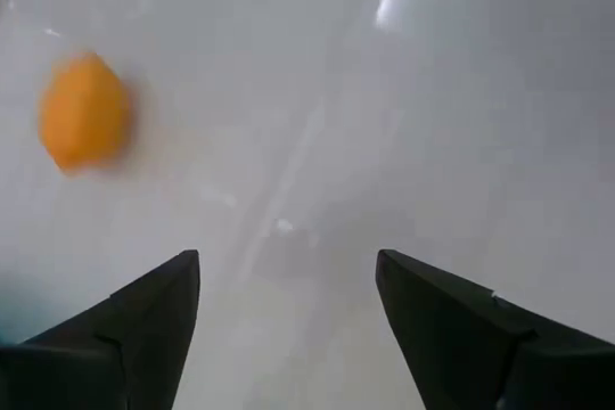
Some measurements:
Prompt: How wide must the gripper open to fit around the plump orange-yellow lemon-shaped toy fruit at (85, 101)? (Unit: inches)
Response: I'd say 2.3 inches.

